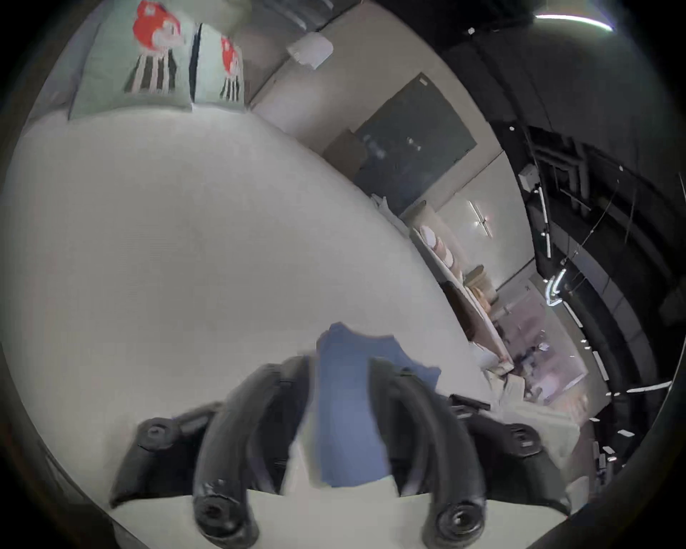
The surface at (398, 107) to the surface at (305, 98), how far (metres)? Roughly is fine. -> 1.23 m
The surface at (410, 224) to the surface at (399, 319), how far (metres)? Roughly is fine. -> 2.96 m
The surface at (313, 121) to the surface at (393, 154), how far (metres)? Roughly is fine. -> 1.21 m
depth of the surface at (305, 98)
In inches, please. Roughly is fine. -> 75 in
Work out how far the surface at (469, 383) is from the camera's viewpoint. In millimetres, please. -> 488 mm
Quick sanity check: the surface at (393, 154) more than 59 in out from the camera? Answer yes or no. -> yes
